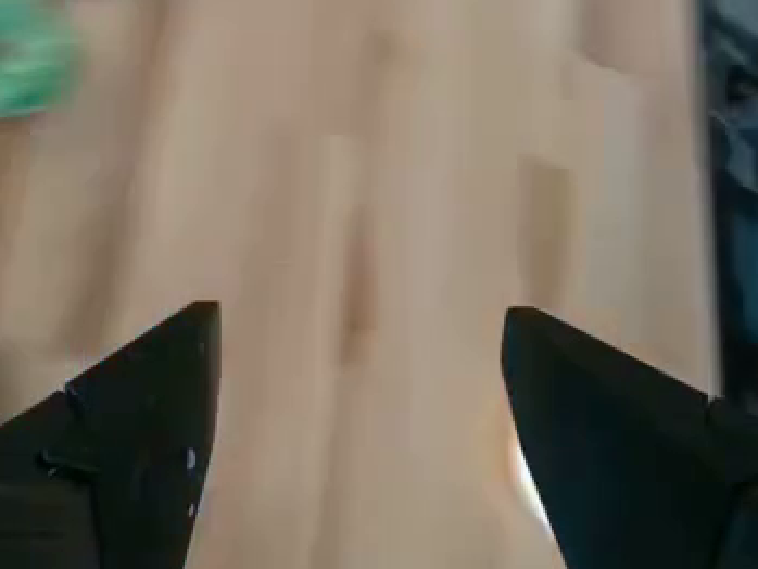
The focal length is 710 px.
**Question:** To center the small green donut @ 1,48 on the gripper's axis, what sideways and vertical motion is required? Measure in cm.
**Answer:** Shift 12.2cm to the left and 2.8cm up.

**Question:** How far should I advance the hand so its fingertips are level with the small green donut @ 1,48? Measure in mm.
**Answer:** 160mm more.

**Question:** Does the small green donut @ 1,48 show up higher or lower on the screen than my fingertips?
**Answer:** In the shot, the small green donut @ 1,48 appears higher than the fingertips.

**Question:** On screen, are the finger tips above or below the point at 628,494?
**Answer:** In the camera image, the finger tips are above the point at 628,494.

